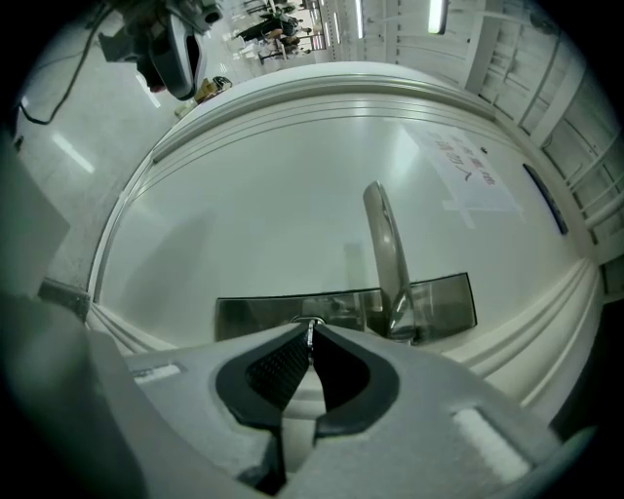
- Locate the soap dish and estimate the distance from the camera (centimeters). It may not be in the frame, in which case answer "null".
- null
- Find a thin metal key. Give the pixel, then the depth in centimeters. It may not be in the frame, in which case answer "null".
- (x=310, y=333), 9.8 centimetres
